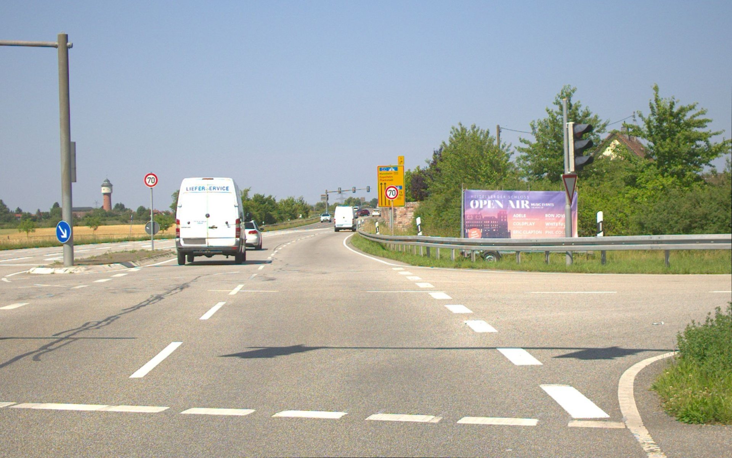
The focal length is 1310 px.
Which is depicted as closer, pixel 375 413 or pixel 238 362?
pixel 375 413

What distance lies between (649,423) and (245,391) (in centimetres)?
335

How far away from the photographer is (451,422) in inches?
358

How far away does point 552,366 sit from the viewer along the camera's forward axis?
12001 mm

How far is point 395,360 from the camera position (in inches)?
497

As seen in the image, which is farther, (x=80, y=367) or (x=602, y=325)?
(x=602, y=325)

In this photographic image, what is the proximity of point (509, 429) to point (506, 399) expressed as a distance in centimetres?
136

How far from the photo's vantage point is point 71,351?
13.8 meters

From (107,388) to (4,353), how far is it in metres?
3.18

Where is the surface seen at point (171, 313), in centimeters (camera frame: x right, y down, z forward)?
(-276, 127, 1880)

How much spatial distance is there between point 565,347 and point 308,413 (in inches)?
189

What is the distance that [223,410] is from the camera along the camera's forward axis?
9664 mm

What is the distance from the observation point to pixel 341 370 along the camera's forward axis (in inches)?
471

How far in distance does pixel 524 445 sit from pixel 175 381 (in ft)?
13.6

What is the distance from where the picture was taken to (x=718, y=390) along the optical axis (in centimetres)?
978

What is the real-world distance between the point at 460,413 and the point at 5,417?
3.27 meters

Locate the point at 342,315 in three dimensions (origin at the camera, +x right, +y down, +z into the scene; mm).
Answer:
(-280, 1237, 17815)

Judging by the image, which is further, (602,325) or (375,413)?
(602,325)

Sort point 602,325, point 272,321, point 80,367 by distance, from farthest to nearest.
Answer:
point 272,321, point 602,325, point 80,367

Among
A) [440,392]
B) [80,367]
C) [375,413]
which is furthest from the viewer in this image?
[80,367]

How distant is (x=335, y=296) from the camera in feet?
72.3

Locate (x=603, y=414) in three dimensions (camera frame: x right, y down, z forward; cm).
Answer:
(173, 136, 940)

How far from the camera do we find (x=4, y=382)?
37.1 feet
